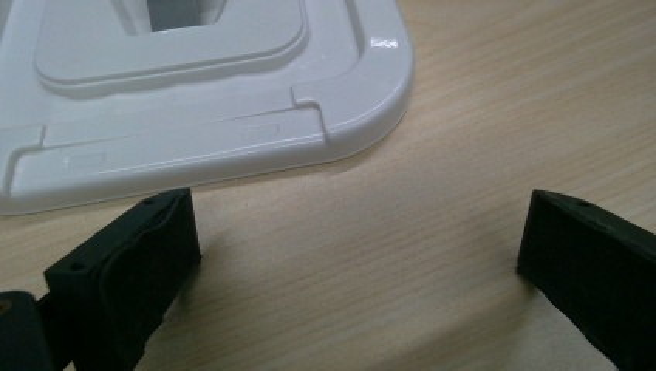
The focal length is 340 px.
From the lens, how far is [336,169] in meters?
0.113

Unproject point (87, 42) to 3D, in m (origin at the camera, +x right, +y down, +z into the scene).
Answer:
(-0.088, -0.053, 0.122)

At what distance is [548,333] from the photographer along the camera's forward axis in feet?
0.297

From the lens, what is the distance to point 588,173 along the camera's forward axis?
0.111 metres

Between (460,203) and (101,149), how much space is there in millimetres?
115

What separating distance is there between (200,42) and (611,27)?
0.551 feet

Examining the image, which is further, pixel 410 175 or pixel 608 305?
pixel 410 175

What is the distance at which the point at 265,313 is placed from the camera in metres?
0.093

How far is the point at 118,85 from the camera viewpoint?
0.383ft

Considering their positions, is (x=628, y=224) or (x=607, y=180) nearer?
(x=628, y=224)

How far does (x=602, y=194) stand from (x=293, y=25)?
0.396 feet

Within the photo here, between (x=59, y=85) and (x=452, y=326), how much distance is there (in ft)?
0.488

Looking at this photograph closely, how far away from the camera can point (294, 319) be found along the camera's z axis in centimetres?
9.3

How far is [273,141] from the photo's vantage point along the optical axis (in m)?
0.105

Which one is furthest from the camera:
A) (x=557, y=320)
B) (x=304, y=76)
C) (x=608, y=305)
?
(x=304, y=76)

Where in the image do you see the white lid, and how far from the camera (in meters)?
(192, 93), 0.119 meters

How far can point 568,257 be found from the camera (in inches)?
2.81

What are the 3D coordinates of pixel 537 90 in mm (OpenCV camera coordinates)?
(79, -36, 126)
